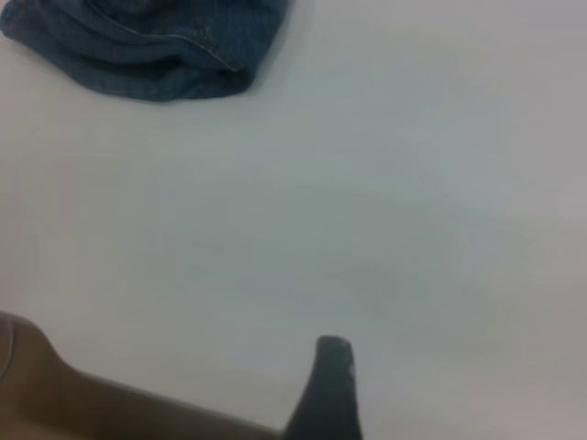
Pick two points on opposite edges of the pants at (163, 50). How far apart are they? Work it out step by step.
Actual size ≈ 22.0 cm
Edges: (34, 50), (268, 50)
Size in pixels = 268 - 34 = 234 px
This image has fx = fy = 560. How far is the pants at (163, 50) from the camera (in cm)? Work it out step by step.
Depth = focal length * actual size / size in pixels = 560 * 22.0 / 234 = 52.6 cm
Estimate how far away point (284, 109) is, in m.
0.506
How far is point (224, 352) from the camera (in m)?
0.399
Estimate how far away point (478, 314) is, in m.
0.408
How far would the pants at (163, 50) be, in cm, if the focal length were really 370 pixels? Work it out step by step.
Depth = focal length * actual size / size in pixels = 370 * 22.0 / 234 = 34.8 cm
